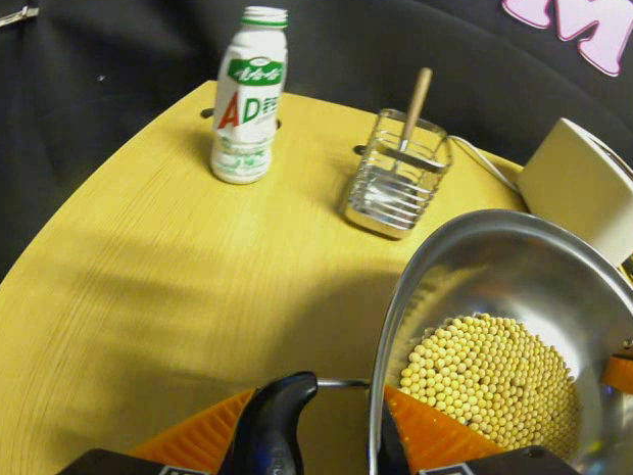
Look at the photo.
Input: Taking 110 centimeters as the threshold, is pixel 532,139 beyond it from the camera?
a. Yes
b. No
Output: b. No
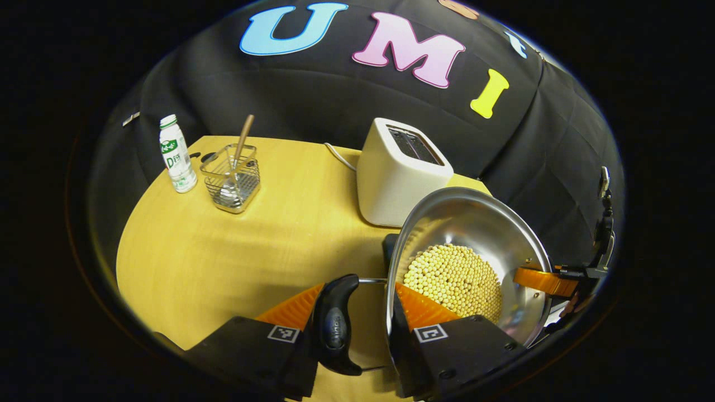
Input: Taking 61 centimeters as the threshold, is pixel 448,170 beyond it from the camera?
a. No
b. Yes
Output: a. No
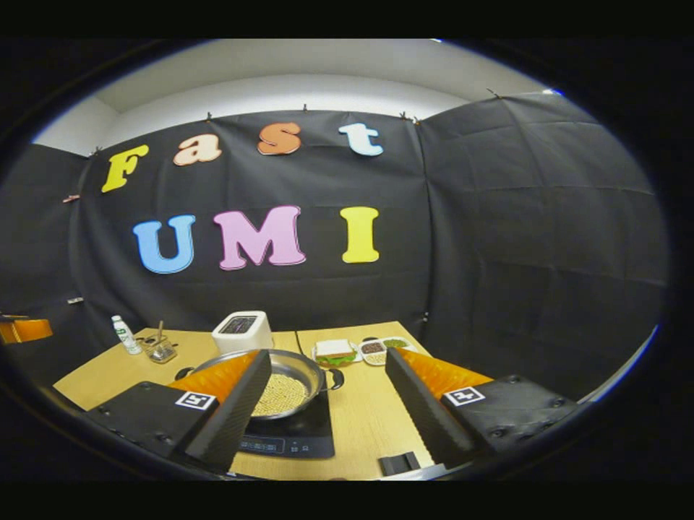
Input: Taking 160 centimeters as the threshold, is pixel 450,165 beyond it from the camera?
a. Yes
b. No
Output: b. No
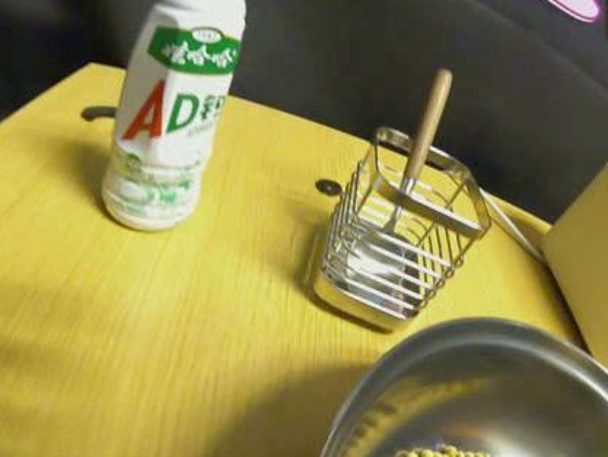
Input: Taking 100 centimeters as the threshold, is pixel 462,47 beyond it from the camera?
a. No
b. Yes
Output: a. No
